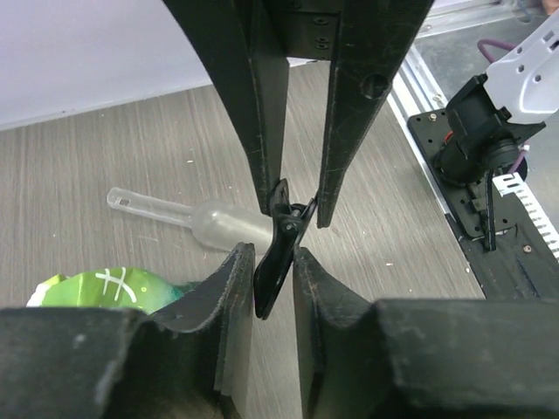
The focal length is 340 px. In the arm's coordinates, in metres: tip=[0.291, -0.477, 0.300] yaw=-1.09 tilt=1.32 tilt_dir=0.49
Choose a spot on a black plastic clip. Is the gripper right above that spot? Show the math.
Black plastic clip: at (290, 217)
Going straight down, the gripper lands at: (272, 254)
Gap right in the image ~ 0.007 m
Gap up in the image ~ 0.019 m
Image right, in the arm's axes = (cos(yaw), sin(yaw)) = (cos(-1.09), sin(-1.09)) = (0.462, -0.887)
Image up, in the arm's axes = (-sin(yaw), cos(yaw)) = (0.887, 0.462)
Move = gap right * image right + gap up * image up = 0.007 * (0.462, -0.887) + 0.019 * (0.887, 0.462) = (0.020, 0.003) m
Target = tip + move = (0.291, -0.477) + (0.020, 0.003) = (0.311, -0.474) m
Length of the move = sqrt(0.020**2 + 0.003**2) = 0.02022 m
Lined up (within 0.02 m)? 0.02022 >= 0.02, so no
